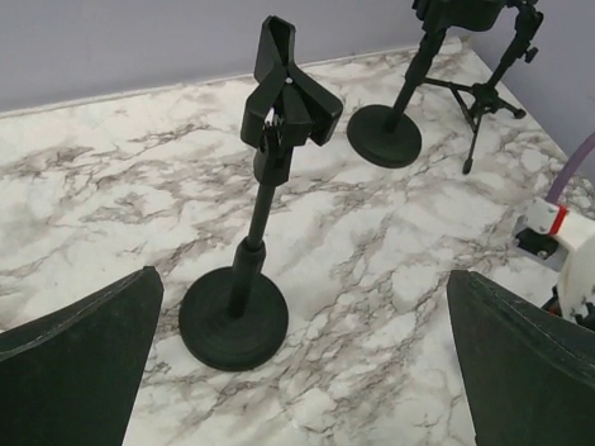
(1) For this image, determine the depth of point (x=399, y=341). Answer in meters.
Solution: 0.536 m
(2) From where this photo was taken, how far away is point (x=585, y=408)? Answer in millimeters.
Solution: 69 mm
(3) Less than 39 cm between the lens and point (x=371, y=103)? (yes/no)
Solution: no
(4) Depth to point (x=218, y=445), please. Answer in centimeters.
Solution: 44.7 cm
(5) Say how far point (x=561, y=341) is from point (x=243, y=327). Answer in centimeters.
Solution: 42.9 cm
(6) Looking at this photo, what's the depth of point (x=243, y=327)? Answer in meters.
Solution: 0.496 m
